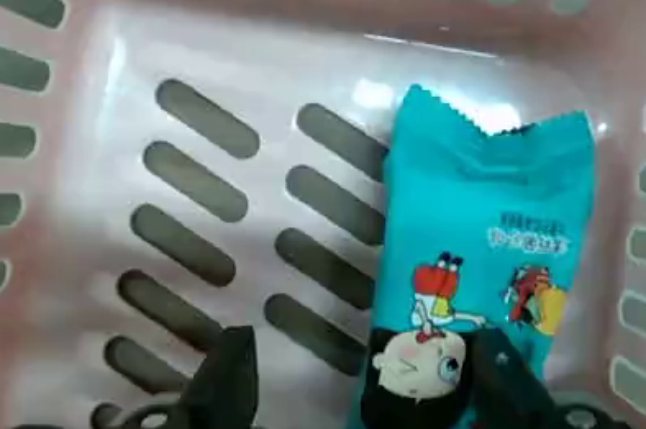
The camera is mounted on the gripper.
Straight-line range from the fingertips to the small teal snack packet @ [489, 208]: 4.6 centimeters.
